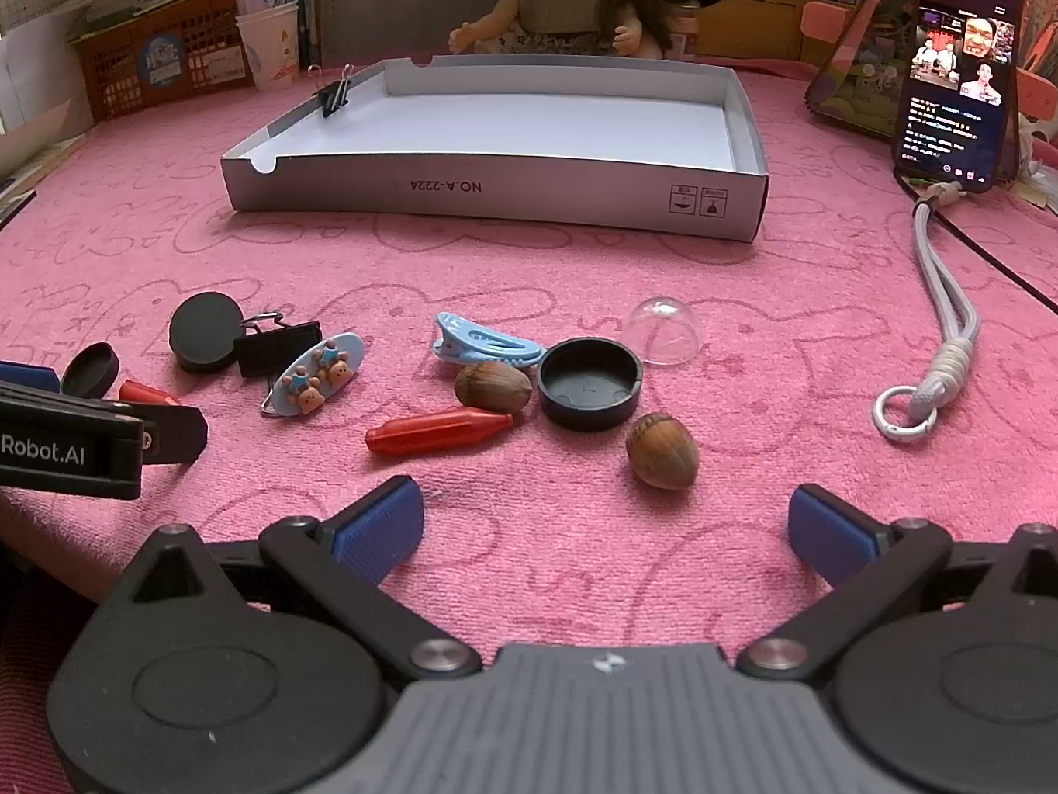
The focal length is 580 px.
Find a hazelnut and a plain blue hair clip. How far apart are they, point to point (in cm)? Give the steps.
Hazelnut: at (661, 451), depth ≈ 15.8 cm
Plain blue hair clip: at (486, 342), depth ≈ 19.5 cm
Offset in the image plane ≈ 6.4 cm
Depth offset = 19.5 - 15.8 = 3.7 cm
Distance = √(offset in the image plane² + depth offset²) = √(6.4² + 3.7²) = 7.4 cm
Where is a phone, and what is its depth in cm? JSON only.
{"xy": [959, 79], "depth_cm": 31.7}
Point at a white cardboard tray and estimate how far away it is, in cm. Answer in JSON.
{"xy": [493, 192], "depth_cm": 26.6}
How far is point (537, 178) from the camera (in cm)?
26.0
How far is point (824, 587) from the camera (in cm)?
13.9
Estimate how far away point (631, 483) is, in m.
0.167
